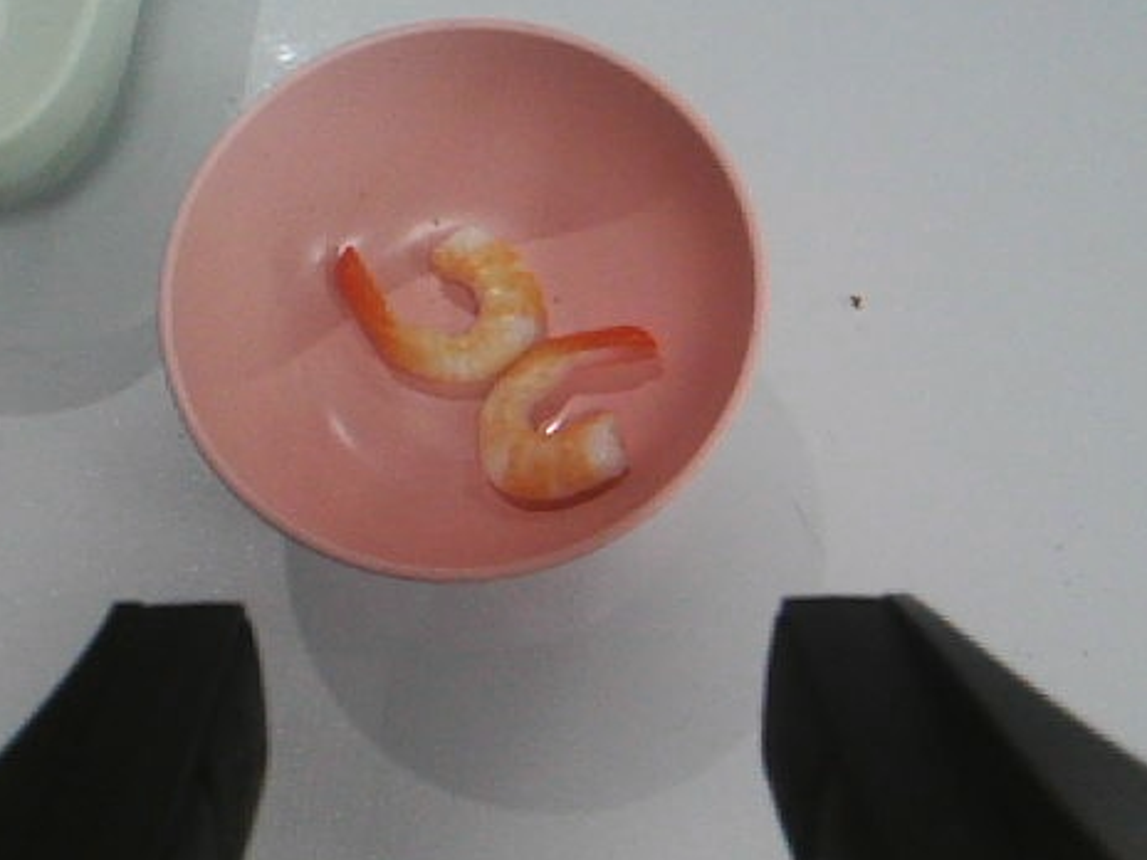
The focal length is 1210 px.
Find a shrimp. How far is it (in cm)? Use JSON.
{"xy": [562, 463], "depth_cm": 29.2}
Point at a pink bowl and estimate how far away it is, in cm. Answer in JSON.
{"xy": [421, 132], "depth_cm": 30.9}
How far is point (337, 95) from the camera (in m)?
0.295
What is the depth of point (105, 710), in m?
0.091
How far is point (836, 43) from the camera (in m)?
0.353
